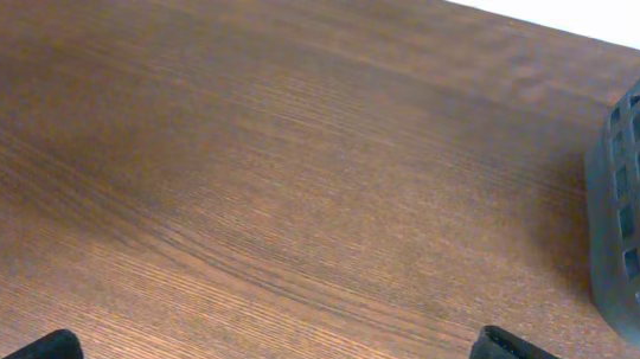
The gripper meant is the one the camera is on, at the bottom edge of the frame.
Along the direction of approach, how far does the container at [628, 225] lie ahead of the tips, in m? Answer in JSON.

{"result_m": 0.172}

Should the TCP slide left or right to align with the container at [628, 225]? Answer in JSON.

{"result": "right"}

